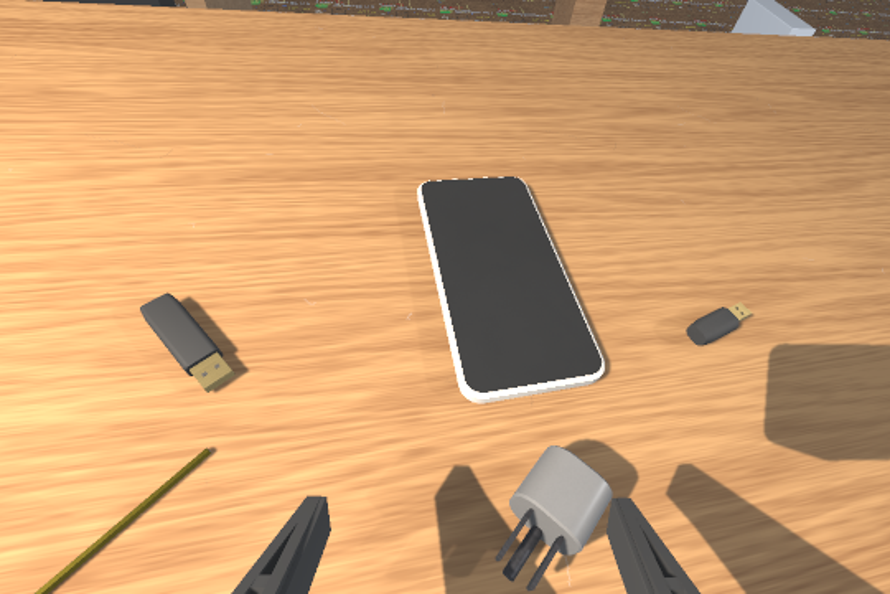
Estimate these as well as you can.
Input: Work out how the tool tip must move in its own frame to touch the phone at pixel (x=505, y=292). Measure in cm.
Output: right 2; up 2; forward 12
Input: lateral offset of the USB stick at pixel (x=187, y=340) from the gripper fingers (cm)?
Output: left 12
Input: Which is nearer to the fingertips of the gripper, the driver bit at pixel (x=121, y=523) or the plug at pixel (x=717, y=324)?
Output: driver bit
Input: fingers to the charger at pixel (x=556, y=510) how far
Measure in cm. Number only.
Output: 4
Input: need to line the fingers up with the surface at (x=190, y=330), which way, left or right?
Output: left
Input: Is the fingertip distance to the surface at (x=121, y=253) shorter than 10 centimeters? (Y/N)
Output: N
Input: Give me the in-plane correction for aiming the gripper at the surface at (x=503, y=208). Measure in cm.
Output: right 2; up 6
